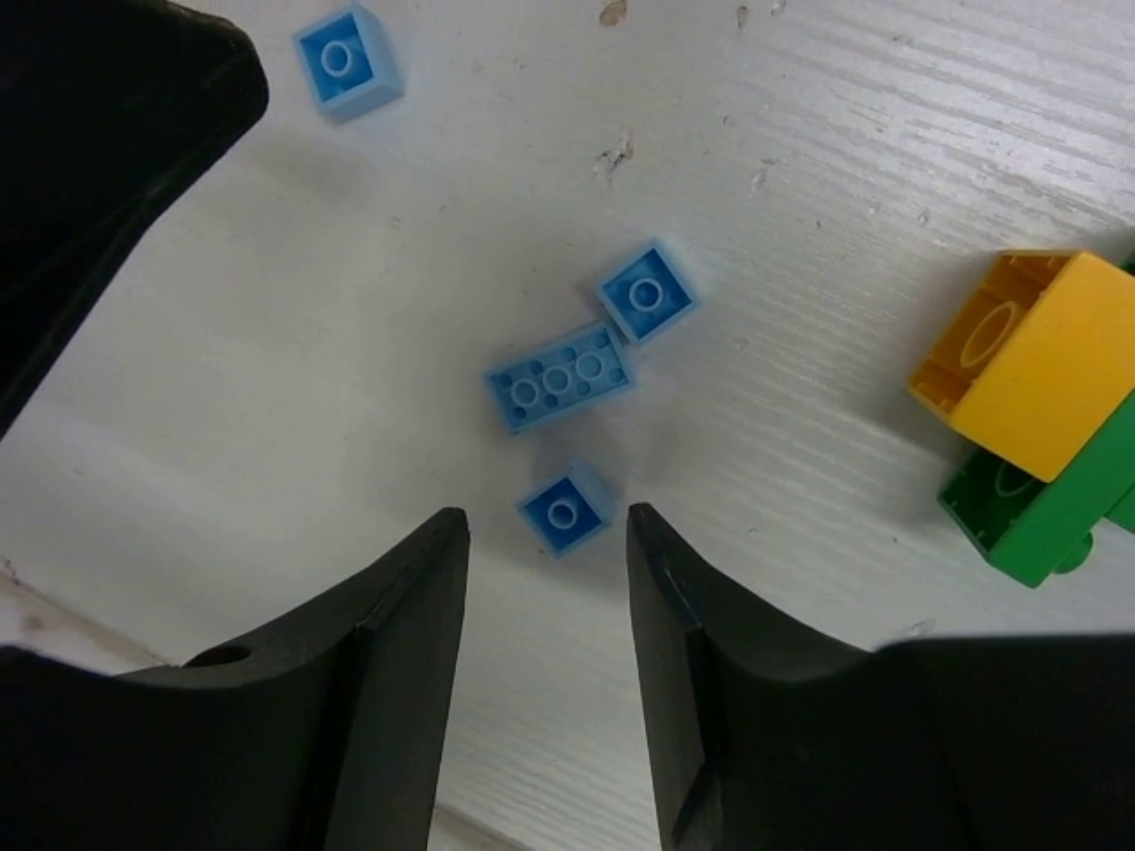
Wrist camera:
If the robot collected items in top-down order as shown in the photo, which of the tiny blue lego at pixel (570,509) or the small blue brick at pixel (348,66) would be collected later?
The tiny blue lego.
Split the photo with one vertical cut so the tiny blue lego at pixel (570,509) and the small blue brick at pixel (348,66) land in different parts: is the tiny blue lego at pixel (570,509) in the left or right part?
Right.
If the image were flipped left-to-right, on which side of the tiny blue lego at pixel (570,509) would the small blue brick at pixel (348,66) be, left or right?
Right.
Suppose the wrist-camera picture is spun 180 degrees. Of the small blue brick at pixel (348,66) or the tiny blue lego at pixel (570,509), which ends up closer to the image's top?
The tiny blue lego.
